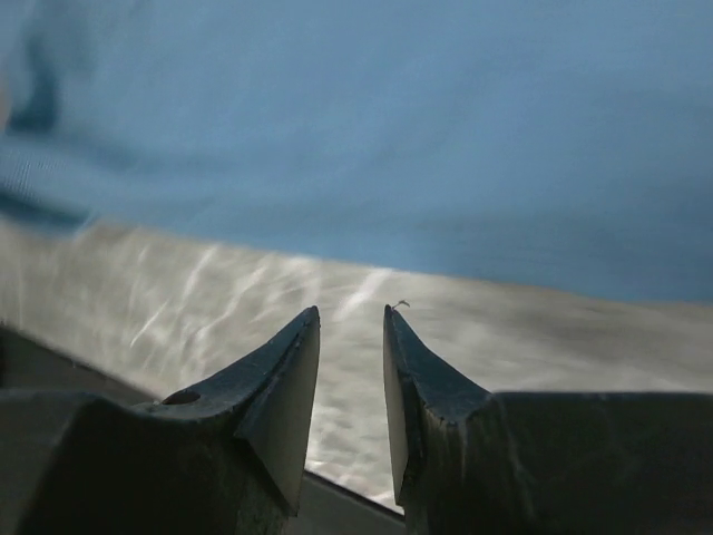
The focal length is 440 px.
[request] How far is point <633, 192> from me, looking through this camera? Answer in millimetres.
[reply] The depth is 166 millimetres.
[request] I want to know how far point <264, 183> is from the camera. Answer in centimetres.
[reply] Roughly 21.9 centimetres.
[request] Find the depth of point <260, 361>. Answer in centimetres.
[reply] The depth is 9.7 centimetres.
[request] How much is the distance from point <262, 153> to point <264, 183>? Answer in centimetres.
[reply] It comes to 1.5 centimetres.
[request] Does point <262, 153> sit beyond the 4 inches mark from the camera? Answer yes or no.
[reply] yes
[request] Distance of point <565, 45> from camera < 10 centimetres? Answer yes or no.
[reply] no
